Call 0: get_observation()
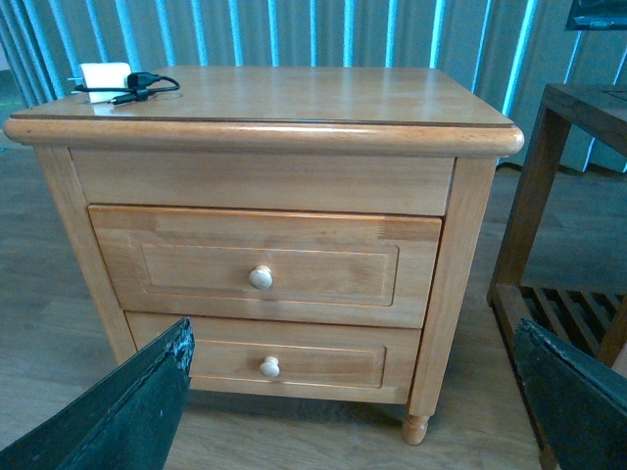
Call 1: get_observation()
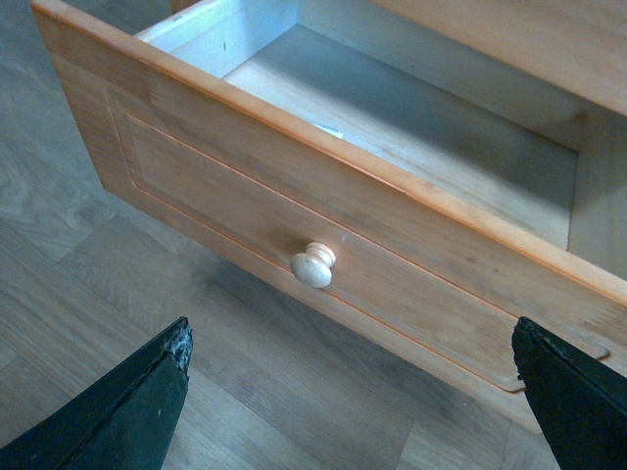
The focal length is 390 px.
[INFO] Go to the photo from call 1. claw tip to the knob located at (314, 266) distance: 113 millimetres.
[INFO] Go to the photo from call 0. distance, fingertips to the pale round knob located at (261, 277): 329 millimetres.
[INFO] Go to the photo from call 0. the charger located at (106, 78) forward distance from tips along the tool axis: 353 millimetres.
